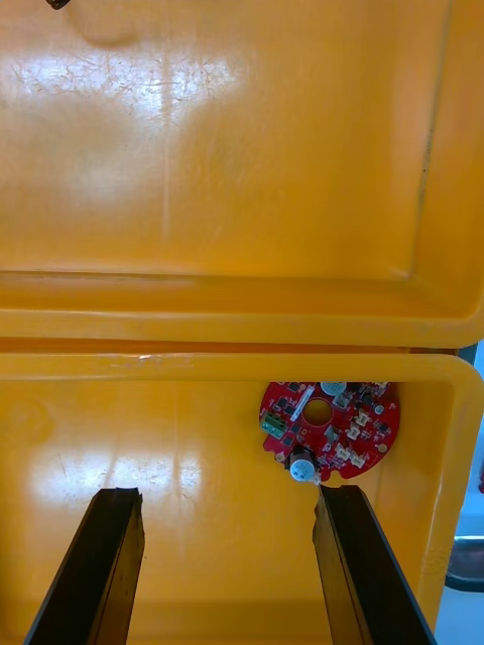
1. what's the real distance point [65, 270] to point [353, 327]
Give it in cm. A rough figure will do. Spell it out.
seventeen centimetres
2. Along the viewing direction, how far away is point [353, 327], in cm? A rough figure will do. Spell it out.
nineteen centimetres
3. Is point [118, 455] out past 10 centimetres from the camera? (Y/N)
Y
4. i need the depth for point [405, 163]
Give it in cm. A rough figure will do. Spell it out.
twenty-three centimetres
